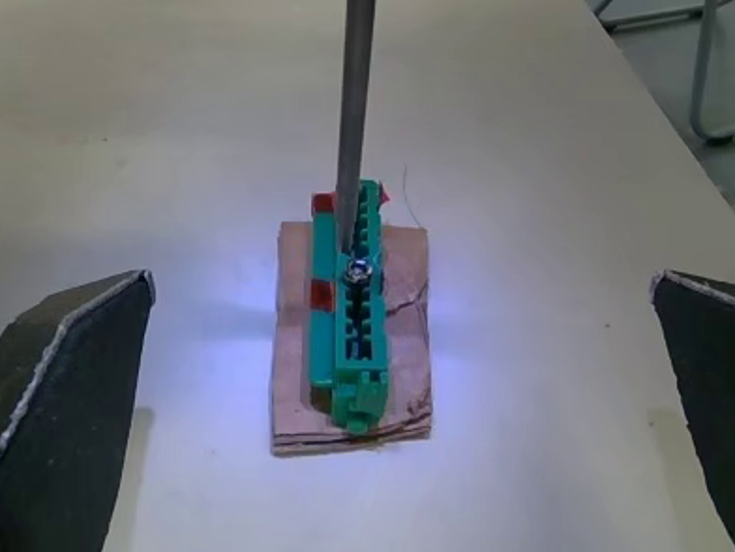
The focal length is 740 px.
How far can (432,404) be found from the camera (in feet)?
0.398

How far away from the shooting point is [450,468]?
0.116 metres

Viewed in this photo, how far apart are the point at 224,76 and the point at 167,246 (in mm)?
57

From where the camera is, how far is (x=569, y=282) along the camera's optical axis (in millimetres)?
140

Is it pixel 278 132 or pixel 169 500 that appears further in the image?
pixel 278 132

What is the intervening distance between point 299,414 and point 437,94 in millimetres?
92

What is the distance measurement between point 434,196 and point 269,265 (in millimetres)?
38

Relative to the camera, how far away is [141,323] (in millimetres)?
111

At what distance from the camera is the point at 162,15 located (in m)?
0.196

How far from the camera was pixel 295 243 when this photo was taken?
0.473 ft

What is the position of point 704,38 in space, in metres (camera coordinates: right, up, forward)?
(0.511, 0.360, 1.117)

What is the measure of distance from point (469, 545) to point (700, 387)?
0.132 ft

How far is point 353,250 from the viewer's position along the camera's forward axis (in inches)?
4.99

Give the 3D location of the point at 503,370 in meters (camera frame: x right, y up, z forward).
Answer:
(0.023, -0.016, 0.127)

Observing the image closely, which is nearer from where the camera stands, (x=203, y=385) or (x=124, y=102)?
(x=203, y=385)

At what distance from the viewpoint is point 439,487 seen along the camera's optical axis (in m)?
0.114

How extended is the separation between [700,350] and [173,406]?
7.8 cm

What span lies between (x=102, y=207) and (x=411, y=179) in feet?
0.210

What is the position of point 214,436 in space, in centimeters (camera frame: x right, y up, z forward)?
(-2.4, -2.5, 11.7)

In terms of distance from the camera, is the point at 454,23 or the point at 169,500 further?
the point at 454,23

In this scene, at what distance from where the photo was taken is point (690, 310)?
0.092 metres
